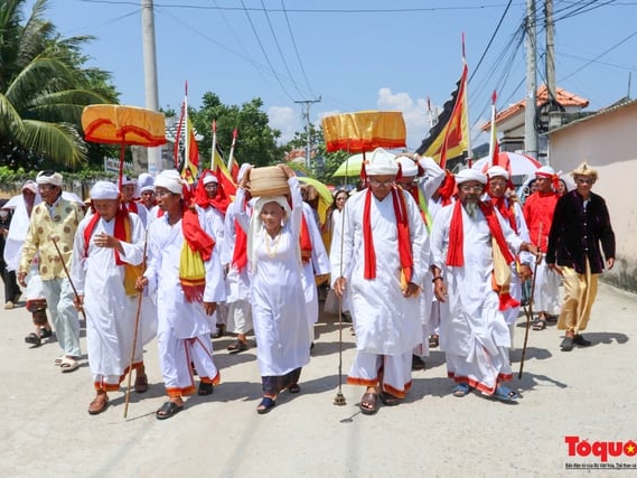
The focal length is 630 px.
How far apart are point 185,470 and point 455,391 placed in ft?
7.25

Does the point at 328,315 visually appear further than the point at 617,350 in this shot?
Yes

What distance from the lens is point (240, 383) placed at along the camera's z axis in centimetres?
543

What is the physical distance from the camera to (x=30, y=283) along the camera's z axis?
671 cm

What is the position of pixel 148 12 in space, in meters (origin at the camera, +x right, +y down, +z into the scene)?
(-3.09, -4.11, 11.31)

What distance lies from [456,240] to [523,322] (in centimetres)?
348

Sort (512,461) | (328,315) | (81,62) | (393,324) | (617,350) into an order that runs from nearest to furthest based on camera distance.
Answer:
(512,461) → (393,324) → (617,350) → (328,315) → (81,62)

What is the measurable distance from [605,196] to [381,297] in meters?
7.81

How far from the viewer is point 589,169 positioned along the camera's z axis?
6299 mm

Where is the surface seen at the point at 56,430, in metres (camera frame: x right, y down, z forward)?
(-1.85, 1.35, 4.39)

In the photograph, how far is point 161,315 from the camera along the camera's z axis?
15.7ft

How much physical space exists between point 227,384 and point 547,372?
2.79 meters

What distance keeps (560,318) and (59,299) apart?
521cm

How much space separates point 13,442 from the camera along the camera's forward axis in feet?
13.7

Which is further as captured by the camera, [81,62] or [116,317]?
[81,62]

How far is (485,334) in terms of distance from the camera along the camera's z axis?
4.71 metres

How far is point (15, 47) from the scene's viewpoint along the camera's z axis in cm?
1903

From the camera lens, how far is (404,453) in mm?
3797

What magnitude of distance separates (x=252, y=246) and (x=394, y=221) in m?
1.13

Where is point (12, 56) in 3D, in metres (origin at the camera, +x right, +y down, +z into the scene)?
(-9.38, -5.60, 19.03)

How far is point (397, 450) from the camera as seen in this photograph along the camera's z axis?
12.6ft

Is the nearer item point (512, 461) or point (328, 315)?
point (512, 461)

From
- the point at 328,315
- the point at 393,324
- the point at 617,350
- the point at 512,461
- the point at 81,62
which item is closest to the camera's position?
the point at 512,461
